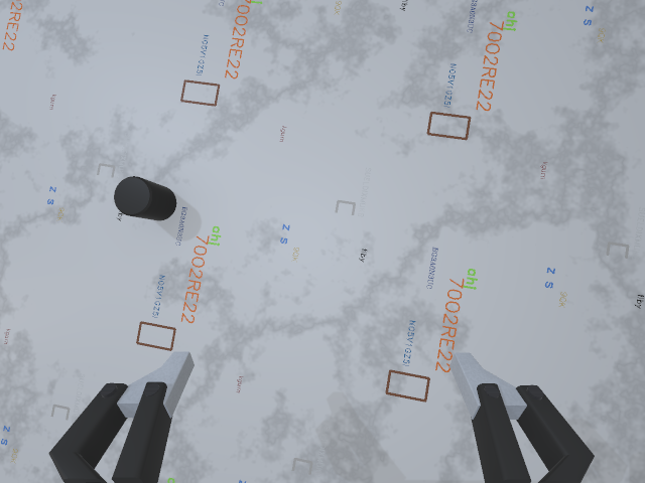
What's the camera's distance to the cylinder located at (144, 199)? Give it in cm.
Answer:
17.4 centimetres.
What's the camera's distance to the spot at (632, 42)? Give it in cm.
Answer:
18.5 centimetres.
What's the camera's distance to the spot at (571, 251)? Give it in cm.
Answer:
18.3 centimetres.
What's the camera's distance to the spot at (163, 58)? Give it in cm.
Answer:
20.6 centimetres.
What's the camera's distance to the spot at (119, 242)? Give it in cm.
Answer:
20.3 centimetres.
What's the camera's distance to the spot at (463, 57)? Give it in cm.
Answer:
19.2 centimetres.
